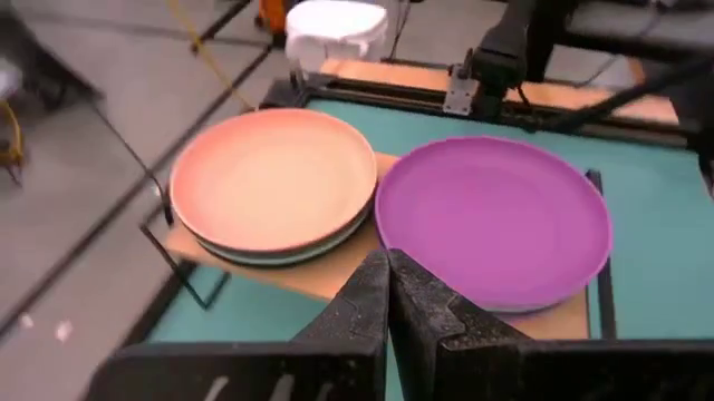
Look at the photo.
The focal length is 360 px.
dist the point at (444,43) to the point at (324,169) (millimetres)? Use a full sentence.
The actual distance between the point at (444,43) and the point at (324,169) is close to 2419 mm.
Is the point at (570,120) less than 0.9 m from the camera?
yes
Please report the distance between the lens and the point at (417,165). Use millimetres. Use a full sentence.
The range from the camera to the point at (417,165) is 375 mm.
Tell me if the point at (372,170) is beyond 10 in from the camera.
yes
